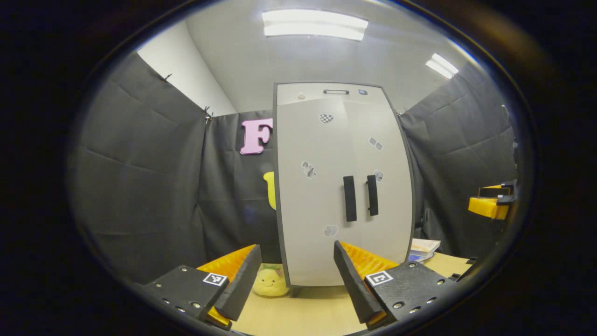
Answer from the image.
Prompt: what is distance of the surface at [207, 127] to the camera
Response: 1.348 m

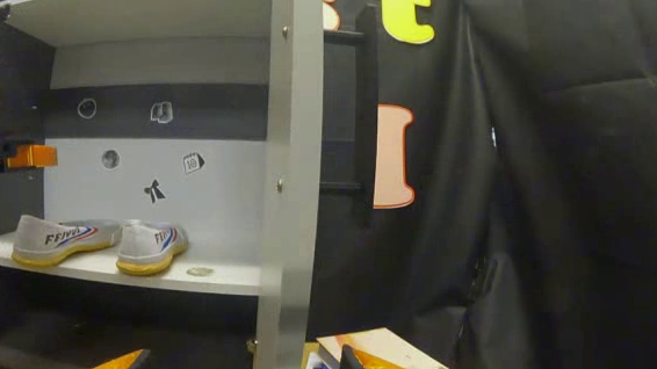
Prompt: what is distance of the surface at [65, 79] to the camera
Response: 0.589 m

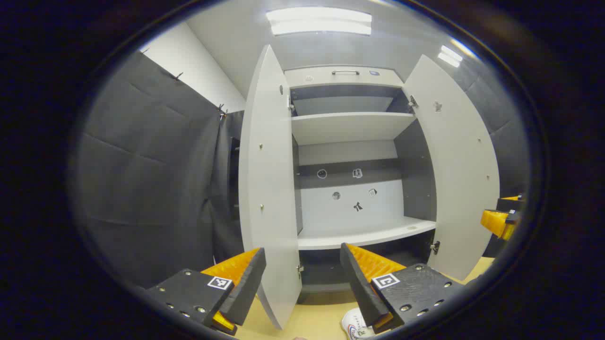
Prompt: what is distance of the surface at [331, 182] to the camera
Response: 0.635 m

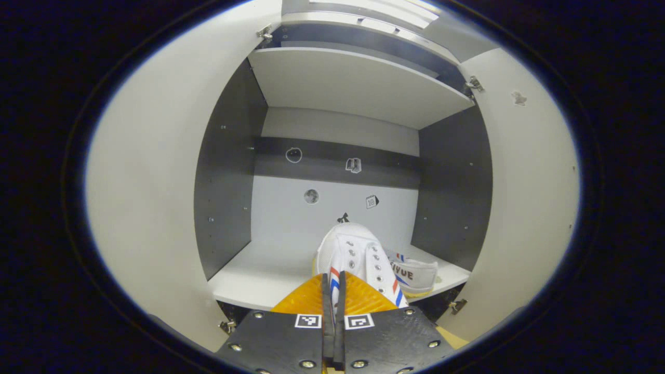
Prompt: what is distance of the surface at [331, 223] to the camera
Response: 0.368 m

